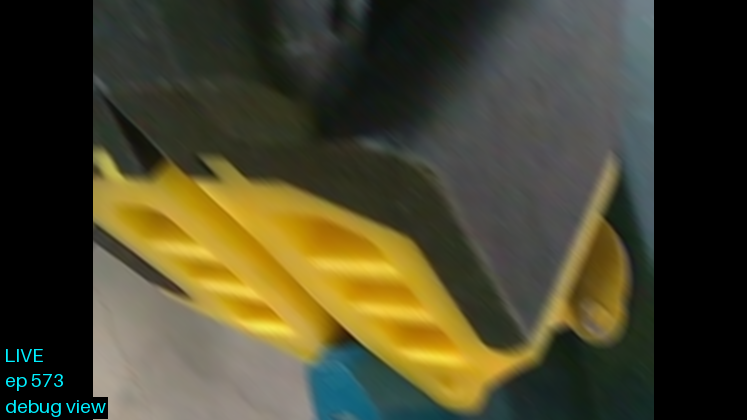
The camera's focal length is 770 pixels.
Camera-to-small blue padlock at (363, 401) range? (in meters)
0.099 meters
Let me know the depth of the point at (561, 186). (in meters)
0.080 meters
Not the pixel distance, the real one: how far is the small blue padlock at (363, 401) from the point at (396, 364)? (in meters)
0.007 meters
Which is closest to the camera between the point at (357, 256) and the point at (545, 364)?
the point at (357, 256)
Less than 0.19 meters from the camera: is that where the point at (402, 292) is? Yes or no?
yes
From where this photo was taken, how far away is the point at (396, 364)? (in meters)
0.099 meters
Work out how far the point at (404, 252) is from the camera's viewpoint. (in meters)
0.068 meters
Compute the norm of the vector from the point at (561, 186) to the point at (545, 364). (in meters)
0.055 meters
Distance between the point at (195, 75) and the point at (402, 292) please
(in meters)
0.037 meters
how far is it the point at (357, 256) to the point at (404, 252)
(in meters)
0.008 meters
